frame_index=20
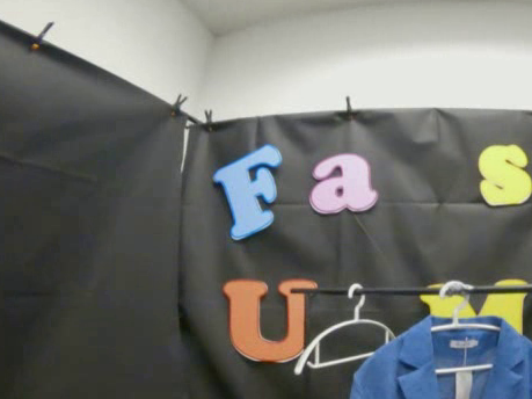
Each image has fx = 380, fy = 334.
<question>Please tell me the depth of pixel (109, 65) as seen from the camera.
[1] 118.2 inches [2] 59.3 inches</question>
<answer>[2] 59.3 inches</answer>
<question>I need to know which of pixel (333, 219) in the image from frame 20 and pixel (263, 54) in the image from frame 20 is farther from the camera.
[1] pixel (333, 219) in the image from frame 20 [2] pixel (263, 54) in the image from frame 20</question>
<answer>[2] pixel (263, 54) in the image from frame 20</answer>
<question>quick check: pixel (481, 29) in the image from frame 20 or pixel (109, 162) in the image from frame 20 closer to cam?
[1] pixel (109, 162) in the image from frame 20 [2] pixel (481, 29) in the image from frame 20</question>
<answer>[1] pixel (109, 162) in the image from frame 20</answer>
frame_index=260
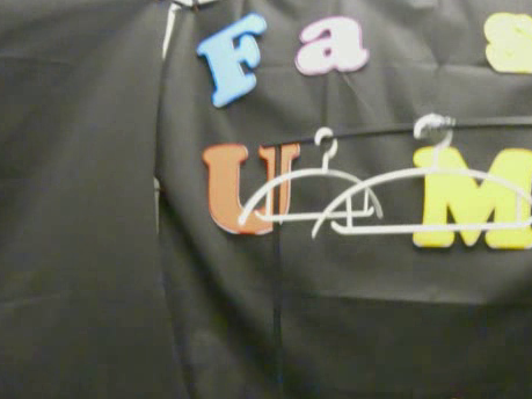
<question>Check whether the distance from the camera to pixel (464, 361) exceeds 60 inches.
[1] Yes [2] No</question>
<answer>[2] No</answer>
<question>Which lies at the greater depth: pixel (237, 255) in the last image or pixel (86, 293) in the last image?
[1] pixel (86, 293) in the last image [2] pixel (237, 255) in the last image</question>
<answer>[2] pixel (237, 255) in the last image</answer>
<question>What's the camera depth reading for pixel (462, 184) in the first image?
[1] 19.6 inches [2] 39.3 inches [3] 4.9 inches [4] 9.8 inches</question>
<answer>[2] 39.3 inches</answer>
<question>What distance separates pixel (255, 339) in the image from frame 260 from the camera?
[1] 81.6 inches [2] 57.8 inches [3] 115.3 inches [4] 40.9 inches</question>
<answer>[4] 40.9 inches</answer>
